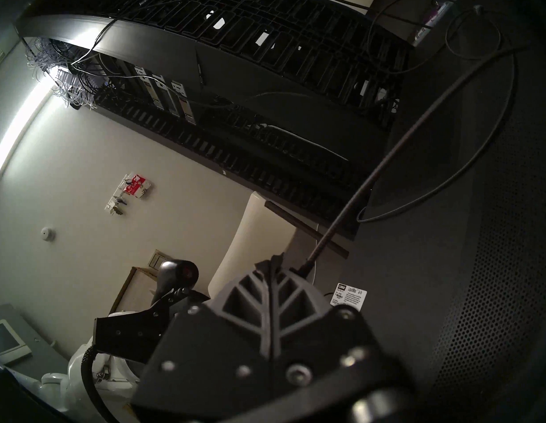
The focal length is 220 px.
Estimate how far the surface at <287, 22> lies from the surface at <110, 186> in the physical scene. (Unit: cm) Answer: 111.7
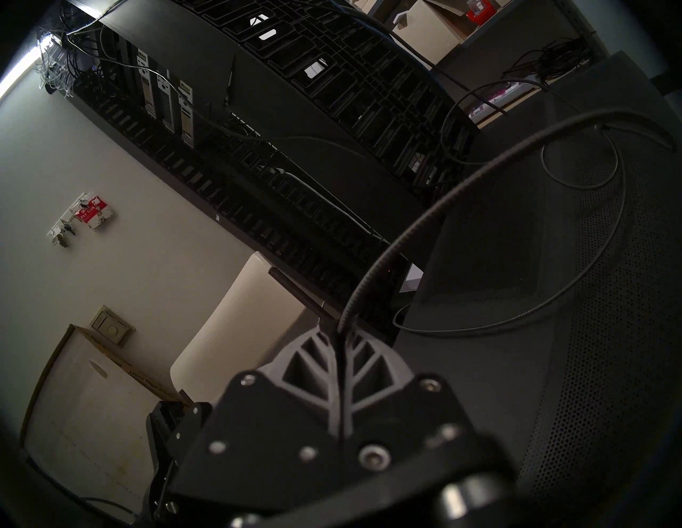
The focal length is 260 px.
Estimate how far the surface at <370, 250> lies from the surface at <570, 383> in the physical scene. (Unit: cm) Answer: 101.5
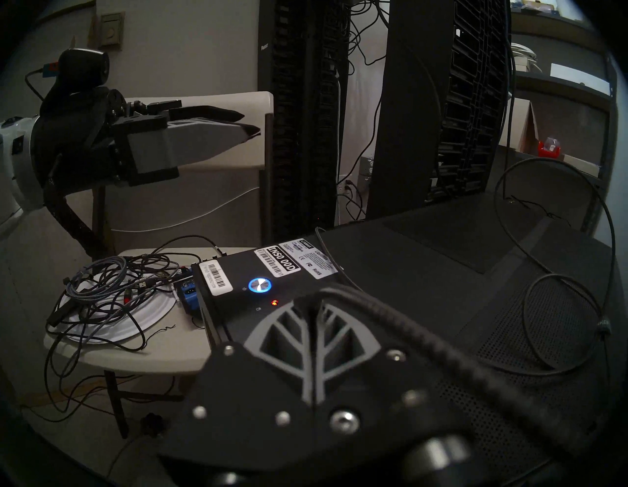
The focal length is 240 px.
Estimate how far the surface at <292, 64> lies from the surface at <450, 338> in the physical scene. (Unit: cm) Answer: 98.8
